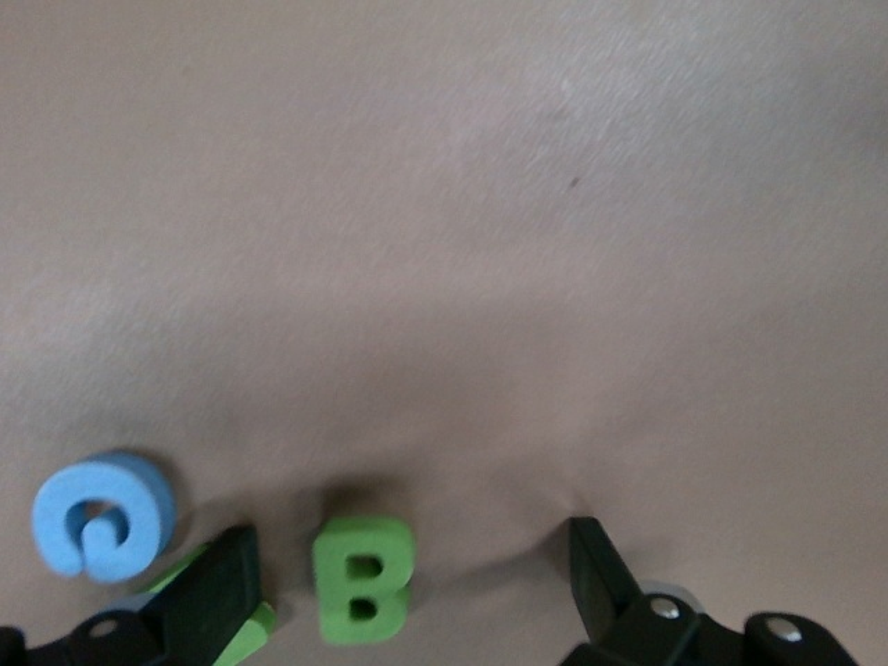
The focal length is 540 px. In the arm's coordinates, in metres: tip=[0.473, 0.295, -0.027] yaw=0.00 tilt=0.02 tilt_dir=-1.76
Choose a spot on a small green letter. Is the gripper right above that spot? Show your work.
Small green letter: at (362, 555)
Spot straight below the gripper: (411, 530)
Offset right in the picture ~ -0.012 m
Offset up in the picture ~ 0.006 m (as if seen from straight overhead; perspective puts the point's pixel below the landing spot)
Picture right, in the arm's axes = (cos(yaw), sin(yaw)) = (cos(0.00), sin(0.00)) = (1.000, 0.000)
Picture up, in the arm's axes = (-sin(yaw), cos(yaw)) = (0.000, 1.000)
Move = offset right * picture right + offset up * picture up = -0.012 * (1.000, 0.000) + 0.006 * (0.000, 1.000) = (-0.012, 0.006) m
Target = tip + move = (0.473, 0.295) + (-0.012, 0.006) = (0.461, 0.301) m
Distance to move = sqrt((-0.012)**2 + 0.006**2) = 0.013 m
Lined up (within 0.02 m)? 0.013 < 0.02, so yes
